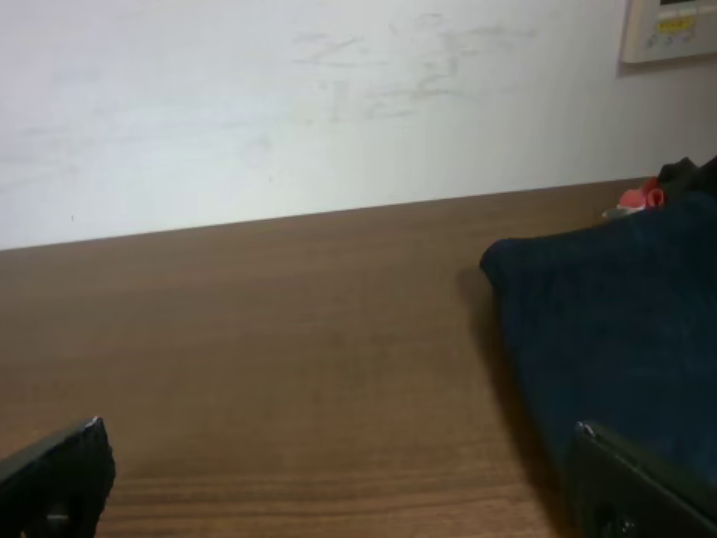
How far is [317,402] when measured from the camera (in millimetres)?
342

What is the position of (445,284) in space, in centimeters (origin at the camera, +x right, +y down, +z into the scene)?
(8.1, 1.5, 45.8)

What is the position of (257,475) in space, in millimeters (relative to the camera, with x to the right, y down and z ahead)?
(-62, 127, 294)

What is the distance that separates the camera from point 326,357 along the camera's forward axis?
15.10 inches

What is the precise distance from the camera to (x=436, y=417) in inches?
12.68

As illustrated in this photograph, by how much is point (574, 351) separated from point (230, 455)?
243 mm

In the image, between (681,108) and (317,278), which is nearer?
(317,278)

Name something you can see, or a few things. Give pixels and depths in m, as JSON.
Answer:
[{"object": "navy garment", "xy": [671, 336], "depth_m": 0.354}]

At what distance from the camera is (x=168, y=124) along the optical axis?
56.4 centimetres

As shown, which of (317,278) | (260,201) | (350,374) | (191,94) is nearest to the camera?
(350,374)

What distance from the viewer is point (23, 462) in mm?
69

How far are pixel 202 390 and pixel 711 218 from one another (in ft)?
1.488

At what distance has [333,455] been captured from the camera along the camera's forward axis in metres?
0.303

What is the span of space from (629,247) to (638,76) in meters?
0.273

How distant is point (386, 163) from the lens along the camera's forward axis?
0.605 m

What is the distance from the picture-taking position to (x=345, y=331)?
413mm

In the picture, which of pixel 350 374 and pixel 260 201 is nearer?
pixel 350 374

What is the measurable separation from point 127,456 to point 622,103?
629 mm
